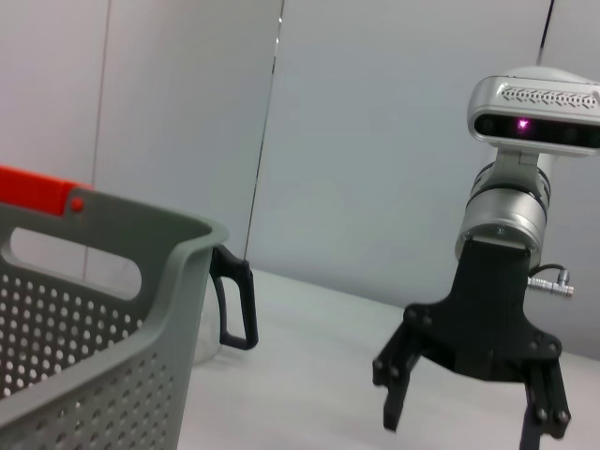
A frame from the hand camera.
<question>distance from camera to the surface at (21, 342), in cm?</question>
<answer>Estimated at 39.7 centimetres.</answer>
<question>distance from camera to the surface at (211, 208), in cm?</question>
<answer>I'd estimate 84.3 centimetres.</answer>
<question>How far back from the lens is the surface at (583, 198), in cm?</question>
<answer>Depth: 84.1 centimetres.</answer>
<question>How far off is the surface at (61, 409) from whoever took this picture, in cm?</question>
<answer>21.0 centimetres.</answer>
